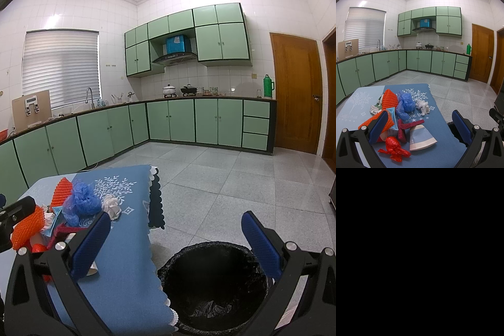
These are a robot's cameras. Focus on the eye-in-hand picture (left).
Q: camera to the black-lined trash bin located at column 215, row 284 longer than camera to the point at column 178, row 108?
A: No.
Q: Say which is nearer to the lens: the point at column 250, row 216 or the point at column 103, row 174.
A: The point at column 250, row 216.
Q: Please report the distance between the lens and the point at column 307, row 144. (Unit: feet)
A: Roughly 6.0 ft.
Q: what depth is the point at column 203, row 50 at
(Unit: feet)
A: Roughly 5.9 ft.
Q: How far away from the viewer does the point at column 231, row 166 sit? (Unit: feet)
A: Roughly 5.5 ft.
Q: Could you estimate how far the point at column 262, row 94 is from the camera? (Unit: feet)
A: Roughly 5.6 ft.
